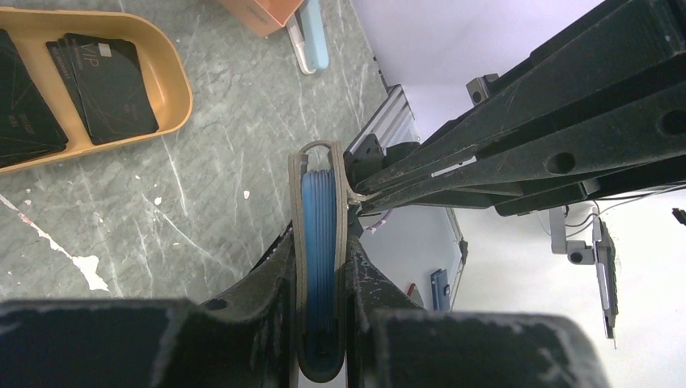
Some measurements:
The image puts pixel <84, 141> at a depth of 29 cm.
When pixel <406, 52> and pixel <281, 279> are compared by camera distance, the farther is pixel <406, 52>.
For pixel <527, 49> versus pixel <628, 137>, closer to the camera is pixel <628, 137>.
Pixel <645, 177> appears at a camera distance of 14 cm.
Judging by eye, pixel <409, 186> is 15 cm from the camera.
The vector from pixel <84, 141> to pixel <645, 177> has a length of 37 cm.
